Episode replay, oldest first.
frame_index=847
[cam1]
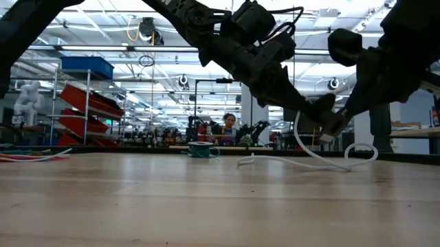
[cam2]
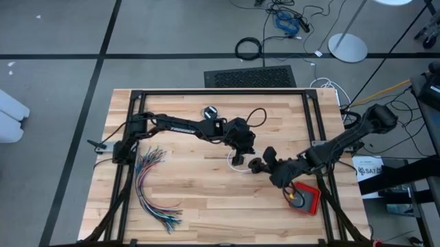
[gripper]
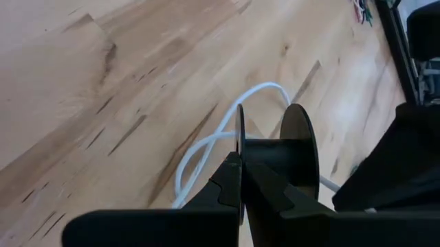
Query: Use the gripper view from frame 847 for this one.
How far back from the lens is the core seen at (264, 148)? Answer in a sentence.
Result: The photo places the core seen at (264, 148) at a depth of 12.0 centimeters.
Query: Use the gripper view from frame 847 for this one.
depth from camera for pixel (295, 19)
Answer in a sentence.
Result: From where the picture was taken, pixel (295, 19) is about 29.2 centimeters away.
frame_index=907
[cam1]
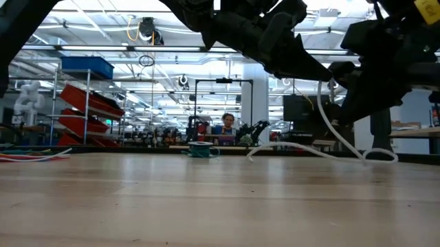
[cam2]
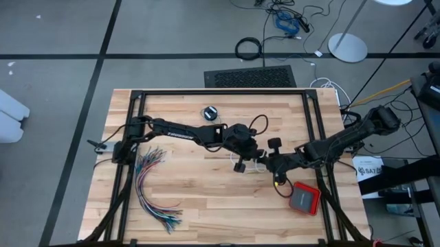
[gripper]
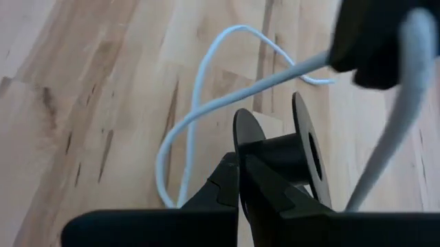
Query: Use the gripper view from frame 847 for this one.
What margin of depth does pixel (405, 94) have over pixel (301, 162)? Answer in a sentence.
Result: Pixel (405, 94) is more remote from the camera than pixel (301, 162) by 48.0 centimeters.
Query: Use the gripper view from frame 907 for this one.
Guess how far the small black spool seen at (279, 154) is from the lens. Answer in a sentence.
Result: The small black spool seen at (279, 154) is at a depth of 10.8 centimeters.
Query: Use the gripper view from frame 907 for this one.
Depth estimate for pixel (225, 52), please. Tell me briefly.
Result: Along the camera's viewing axis, pixel (225, 52) is 20.8 centimeters out.
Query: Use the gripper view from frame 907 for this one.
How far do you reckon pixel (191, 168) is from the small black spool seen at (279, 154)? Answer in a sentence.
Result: The distance of pixel (191, 168) from the small black spool seen at (279, 154) is about 8.1 centimeters.
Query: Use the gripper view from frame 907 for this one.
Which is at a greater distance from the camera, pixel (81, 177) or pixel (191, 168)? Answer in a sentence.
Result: From the camera's viewpoint, the farther of pixel (81, 177) and pixel (191, 168) is pixel (191, 168).
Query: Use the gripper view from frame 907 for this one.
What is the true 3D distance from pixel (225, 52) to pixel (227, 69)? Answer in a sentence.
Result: The real-world distance between pixel (225, 52) and pixel (227, 69) is approximately 1.9 centimeters.
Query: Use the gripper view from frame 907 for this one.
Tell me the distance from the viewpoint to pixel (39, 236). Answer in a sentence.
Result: From where the picture was taken, pixel (39, 236) is about 12.9 centimeters away.
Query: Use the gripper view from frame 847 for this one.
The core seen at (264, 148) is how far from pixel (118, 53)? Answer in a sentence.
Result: The direct distance between pixel (118, 53) and the core seen at (264, 148) works out to 11.6 centimeters.
